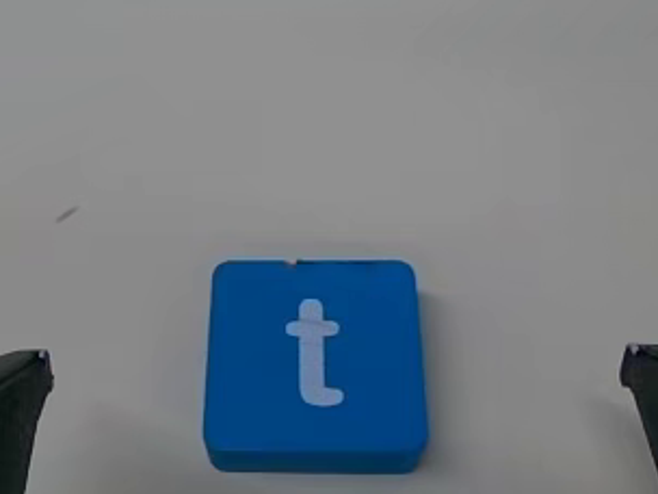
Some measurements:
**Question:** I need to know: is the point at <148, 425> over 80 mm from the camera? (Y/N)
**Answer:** Y

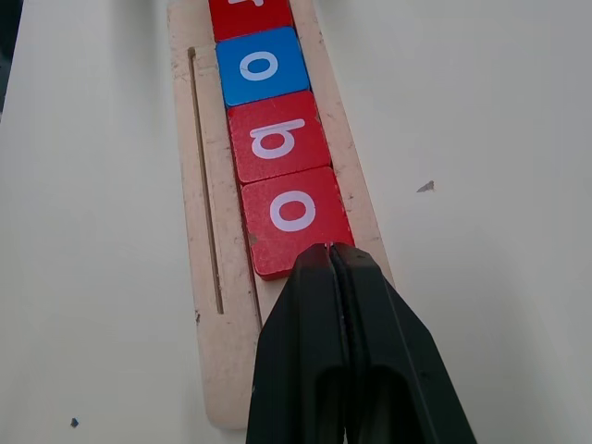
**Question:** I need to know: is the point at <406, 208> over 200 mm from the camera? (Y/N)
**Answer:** N

